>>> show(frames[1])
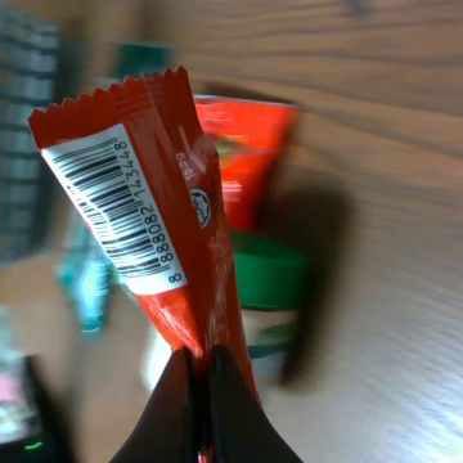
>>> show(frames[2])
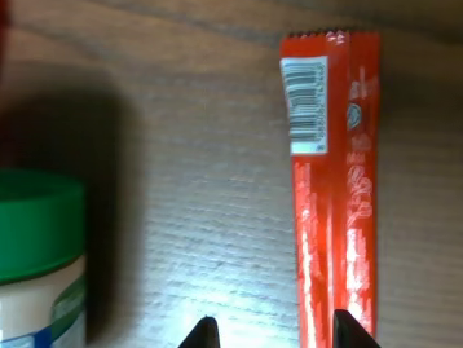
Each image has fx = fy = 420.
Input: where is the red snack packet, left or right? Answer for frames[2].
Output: right
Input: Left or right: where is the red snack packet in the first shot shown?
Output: left
